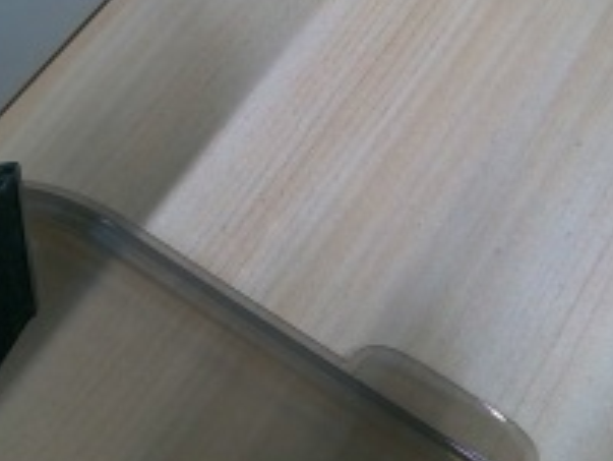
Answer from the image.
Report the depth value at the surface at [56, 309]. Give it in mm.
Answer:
About 143mm
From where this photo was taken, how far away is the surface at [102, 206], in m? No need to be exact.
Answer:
About 0.15m
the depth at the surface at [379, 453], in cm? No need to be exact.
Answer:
About 14cm
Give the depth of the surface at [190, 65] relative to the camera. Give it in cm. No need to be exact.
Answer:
About 16cm
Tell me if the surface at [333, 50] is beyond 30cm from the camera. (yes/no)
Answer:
No
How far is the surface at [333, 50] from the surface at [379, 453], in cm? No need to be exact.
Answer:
About 9cm
